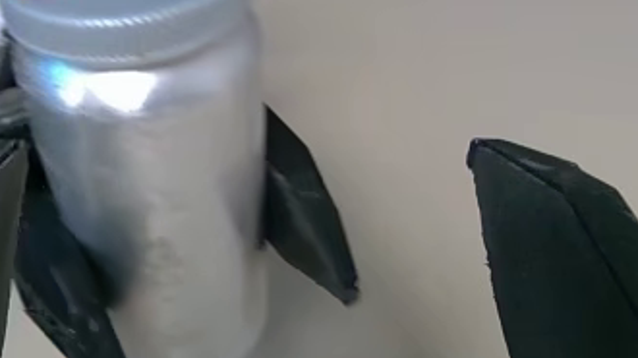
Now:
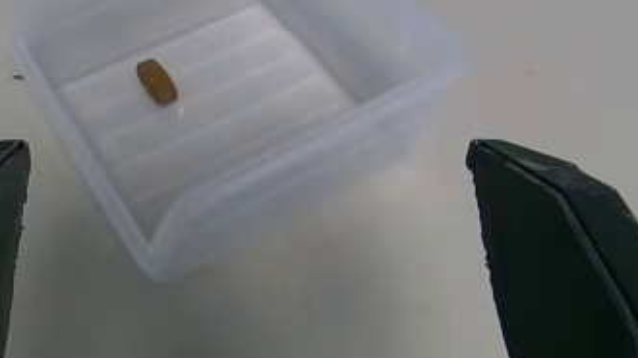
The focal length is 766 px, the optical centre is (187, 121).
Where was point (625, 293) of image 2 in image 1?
on the gripper
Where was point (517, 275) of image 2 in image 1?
on the gripper
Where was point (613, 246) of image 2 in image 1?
on the gripper
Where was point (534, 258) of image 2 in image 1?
on the gripper
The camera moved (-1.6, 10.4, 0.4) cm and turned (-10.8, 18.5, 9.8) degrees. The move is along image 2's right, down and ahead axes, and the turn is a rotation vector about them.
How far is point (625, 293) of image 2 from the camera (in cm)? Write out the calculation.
Match in image 1: it moves with the camera, so can't triangulate
Depth ≈ 8.1 cm
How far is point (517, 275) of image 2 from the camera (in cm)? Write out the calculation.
Match in image 1: it moves with the camera, so can't triangulate
Depth ≈ 10.6 cm
